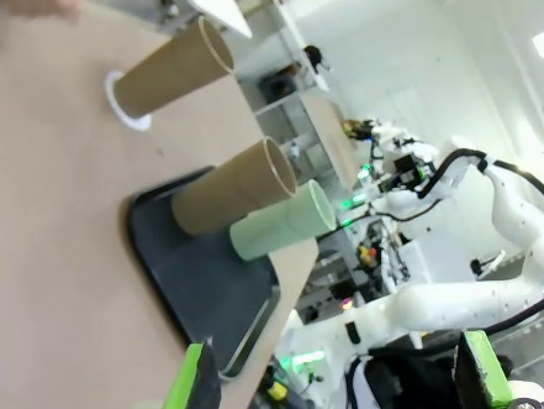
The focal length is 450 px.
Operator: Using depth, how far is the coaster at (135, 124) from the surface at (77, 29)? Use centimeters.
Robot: 16.4
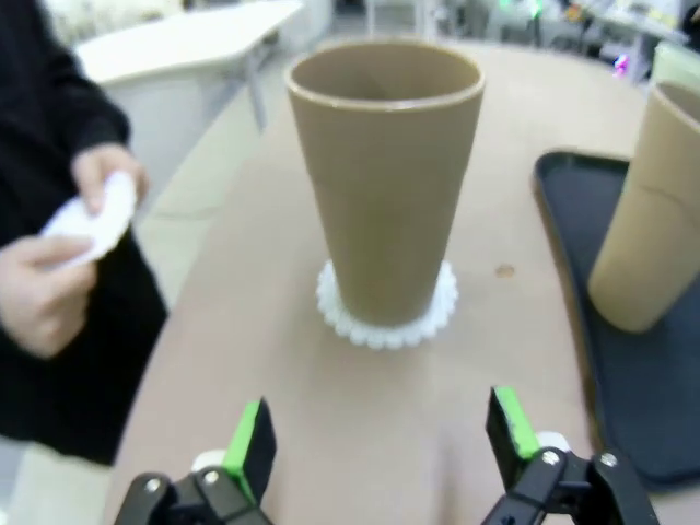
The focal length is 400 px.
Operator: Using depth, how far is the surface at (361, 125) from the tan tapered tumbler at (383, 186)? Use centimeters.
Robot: 3.0
